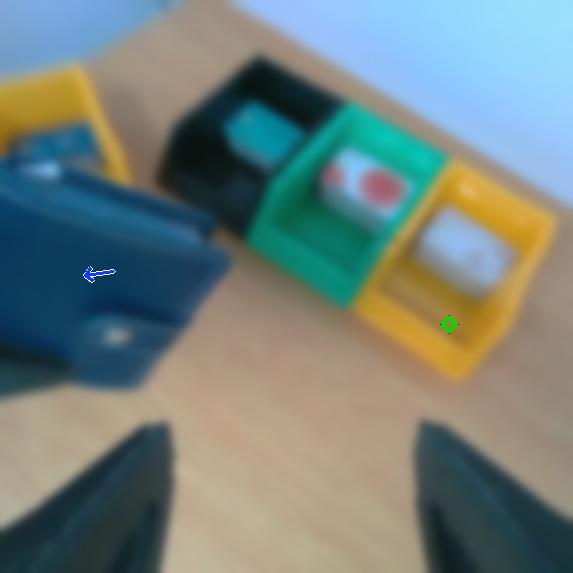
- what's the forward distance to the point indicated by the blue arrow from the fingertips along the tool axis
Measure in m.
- Approx. 0.071 m.
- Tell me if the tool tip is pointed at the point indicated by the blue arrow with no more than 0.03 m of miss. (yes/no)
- No.
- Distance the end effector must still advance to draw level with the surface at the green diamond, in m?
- Approx. 0.334 m.
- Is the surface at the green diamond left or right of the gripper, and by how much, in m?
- 0.155 m to the right.
